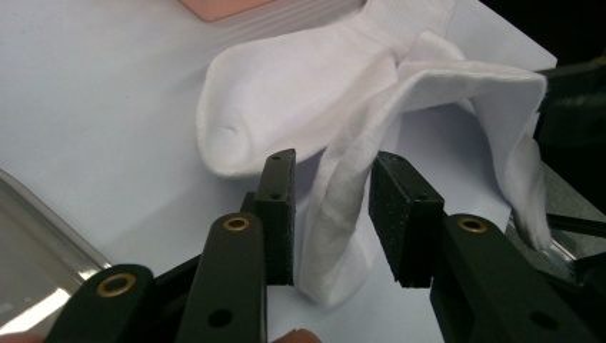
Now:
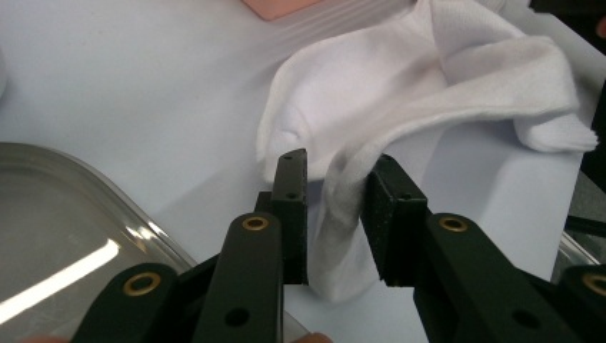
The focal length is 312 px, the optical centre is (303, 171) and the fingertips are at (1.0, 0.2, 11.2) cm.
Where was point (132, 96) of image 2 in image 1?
[54, 96]
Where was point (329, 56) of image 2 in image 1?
[269, 55]
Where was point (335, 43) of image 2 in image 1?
[275, 43]
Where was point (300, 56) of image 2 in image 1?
[237, 52]
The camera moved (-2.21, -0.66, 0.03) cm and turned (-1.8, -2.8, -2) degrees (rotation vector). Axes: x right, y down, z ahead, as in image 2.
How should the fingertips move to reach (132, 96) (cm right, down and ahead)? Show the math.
In image 1: (54, 96)
Lens distortion: small
With the camera's turn undone = (54, 96) rotated by (1.8, 2.8, 2) degrees = (79, 80)
Shift in x = 79 − 132 = -53 px
Pixels from centre = 79 − 303 = -224 px
Depth = (focal length × move right − pixels from centre × move ahead) ÷ shift = (312 × (-2.21) − (-224) × 0.03) ÷ (-53) = (-689.52 − (-6.72)) ÷ (-53) = -682.8 ÷ (-53) = 12.9 cm
Right of the camera = (x − centre x) × depth ÷ focal length = (132 − 303) × 12.9 ÷ 312 = -7.1 cm
Down from the camera = (y − centre y) × depth ÷ focal length = (96 − 171) × 12.9 ÷ 312 = -3.1 cm
From the fingertips = (right, down, depth) − fingertips = (-7.1, -3.1, 12.9) − (1.0, 0.2, 11.2) = (-8.1, -3.3, 1.7) cm
Between the fingers? no
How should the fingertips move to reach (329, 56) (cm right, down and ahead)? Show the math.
In image 1: (269, 55)
Lens distortion: small
With the camera's turn undone = (269, 55) rotated by (1.8, 2.8, 2) degrees = (288, 43)
Shift in x = 288 − 329 = -41 px
Pixels from centre = 288 − 303 = -15 px
Depth = (focal length × move right − pixels from centre × move ahead) ÷ shift = (312 × (-2.21) − (-15) × 0.03) ÷ (-41) = (-689.52 − (-0.45)) ÷ (-41) = -689.07 ÷ (-41) = 16.8 cm
Right of the camera = (x − centre x) × depth ÷ focal length = (329 − 303) × 16.8 ÷ 312 = 1.4 cm
Down from the camera = (y − centre y) × depth ÷ focal length = (56 − 171) × 16.8 ÷ 312 = -6.2 cm
From the fingertips = (right, down, depth) − fingertips = (1.4, -6.2, 16.8) − (1.0, 0.2, 11.2) = (0.4, -6.4, 5.6) cm
Between the fingers? no
